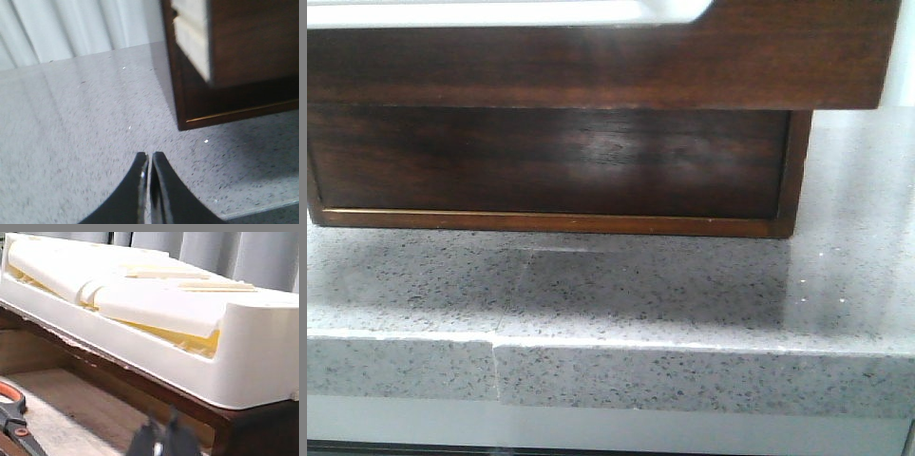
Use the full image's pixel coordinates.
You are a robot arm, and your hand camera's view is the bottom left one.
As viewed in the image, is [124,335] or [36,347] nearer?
[124,335]

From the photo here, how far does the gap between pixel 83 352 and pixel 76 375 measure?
174 millimetres

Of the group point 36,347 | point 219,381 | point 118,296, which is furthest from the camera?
point 36,347

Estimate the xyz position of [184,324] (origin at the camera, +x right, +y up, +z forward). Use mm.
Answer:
(26, 14, 378)

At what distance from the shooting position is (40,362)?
568 mm

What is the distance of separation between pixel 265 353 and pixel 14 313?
264 millimetres

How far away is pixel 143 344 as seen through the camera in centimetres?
39.0

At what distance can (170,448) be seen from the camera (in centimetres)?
10.1

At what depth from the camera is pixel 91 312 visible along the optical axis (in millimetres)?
434

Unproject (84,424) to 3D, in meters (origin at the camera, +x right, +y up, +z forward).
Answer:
(-0.059, -0.074, 0.480)

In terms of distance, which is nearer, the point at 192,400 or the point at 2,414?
the point at 192,400

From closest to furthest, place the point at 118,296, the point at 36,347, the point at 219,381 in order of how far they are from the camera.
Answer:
the point at 219,381, the point at 118,296, the point at 36,347

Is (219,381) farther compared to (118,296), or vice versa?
(118,296)

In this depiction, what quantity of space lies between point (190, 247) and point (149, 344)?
0.552 meters

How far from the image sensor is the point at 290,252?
0.826 metres

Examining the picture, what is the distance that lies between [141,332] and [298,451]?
150 millimetres

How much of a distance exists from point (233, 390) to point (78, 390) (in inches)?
9.67

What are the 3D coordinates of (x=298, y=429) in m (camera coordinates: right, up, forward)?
(0.112, -0.064, 0.389)

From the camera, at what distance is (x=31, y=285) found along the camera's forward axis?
0.510 metres

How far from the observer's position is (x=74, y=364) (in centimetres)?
59.4

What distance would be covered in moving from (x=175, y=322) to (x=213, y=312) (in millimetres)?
32

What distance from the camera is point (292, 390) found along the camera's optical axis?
38.3 centimetres

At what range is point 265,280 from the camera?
0.834 metres
